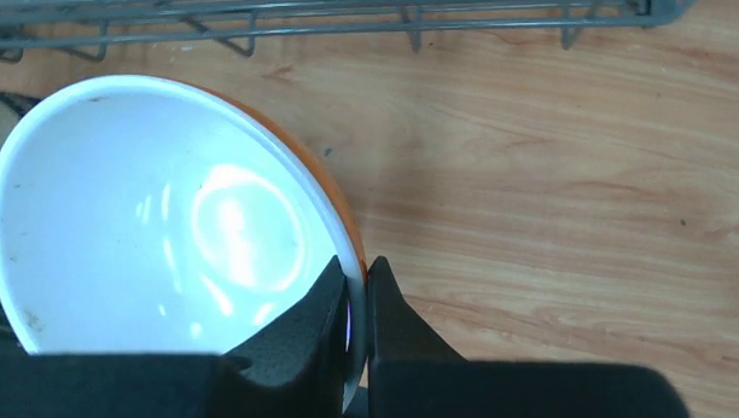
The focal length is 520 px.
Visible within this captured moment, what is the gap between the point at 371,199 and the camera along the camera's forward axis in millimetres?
358

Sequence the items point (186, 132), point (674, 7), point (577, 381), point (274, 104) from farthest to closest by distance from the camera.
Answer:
point (274, 104) → point (674, 7) → point (186, 132) → point (577, 381)

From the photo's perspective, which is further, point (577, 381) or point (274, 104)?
point (274, 104)

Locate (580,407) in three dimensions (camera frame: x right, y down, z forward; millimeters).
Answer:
(13, 13, 33)

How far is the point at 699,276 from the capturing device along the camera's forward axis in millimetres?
319

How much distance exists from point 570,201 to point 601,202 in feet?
0.064

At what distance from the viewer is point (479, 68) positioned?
34.2 cm

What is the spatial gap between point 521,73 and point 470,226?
0.106 metres

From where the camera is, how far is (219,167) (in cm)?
17.0

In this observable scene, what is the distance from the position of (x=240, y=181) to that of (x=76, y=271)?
6.1 centimetres

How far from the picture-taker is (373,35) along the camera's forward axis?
355 mm

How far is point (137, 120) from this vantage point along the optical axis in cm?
15.0

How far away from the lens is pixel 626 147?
0.326m

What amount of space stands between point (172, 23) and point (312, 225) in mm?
288

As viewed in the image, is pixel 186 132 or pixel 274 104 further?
pixel 274 104

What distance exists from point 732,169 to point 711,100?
0.147 ft

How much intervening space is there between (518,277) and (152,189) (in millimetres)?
244

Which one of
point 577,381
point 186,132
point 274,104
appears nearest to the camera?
point 577,381

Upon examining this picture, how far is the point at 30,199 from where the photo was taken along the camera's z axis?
0.154 metres

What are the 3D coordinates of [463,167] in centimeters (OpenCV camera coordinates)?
(6.3, -2.8, 34.6)

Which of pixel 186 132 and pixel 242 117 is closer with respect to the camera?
pixel 242 117

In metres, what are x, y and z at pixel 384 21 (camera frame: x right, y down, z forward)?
(0.011, -0.129, 0.354)

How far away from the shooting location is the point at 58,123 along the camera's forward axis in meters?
0.139
